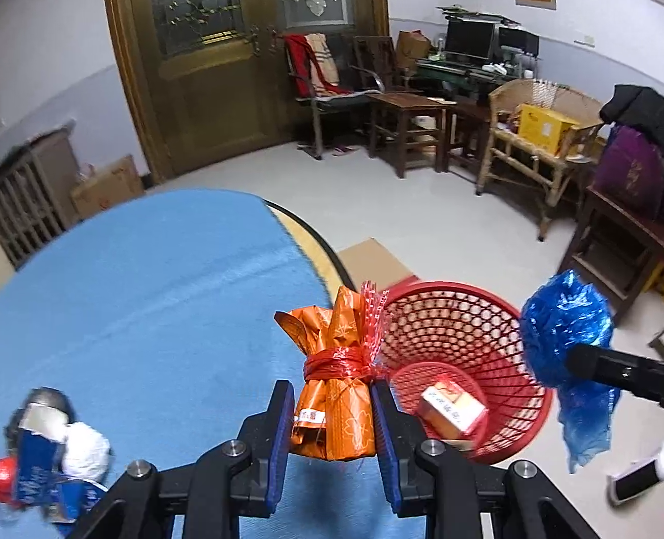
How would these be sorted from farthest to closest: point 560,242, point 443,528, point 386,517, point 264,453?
point 560,242, point 386,517, point 264,453, point 443,528

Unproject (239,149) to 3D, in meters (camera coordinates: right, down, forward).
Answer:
(-0.778, -1.047, 2.481)

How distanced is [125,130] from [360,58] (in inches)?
77.67

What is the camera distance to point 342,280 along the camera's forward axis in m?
0.34

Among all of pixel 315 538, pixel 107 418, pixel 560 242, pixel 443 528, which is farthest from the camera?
pixel 560 242

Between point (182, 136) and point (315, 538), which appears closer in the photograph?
point (315, 538)

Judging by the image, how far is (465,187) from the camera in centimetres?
177.6

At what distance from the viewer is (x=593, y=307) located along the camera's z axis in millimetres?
124

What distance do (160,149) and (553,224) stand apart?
9.250 feet

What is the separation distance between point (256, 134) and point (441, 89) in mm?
1635

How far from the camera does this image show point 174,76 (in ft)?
6.08

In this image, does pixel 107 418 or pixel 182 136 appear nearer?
pixel 107 418

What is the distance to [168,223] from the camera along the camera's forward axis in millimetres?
490

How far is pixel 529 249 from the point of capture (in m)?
1.30

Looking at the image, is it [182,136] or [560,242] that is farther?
[182,136]

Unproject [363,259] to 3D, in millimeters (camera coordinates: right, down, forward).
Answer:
(63, -21, 625)

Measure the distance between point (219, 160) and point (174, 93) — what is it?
734 mm

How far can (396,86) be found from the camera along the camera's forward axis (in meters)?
2.46

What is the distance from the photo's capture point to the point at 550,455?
600mm

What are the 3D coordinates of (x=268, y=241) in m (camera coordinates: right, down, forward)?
(-0.083, -0.038, 0.407)

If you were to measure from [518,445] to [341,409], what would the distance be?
239mm

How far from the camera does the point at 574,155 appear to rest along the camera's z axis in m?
1.15

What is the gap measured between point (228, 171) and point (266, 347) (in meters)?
2.26
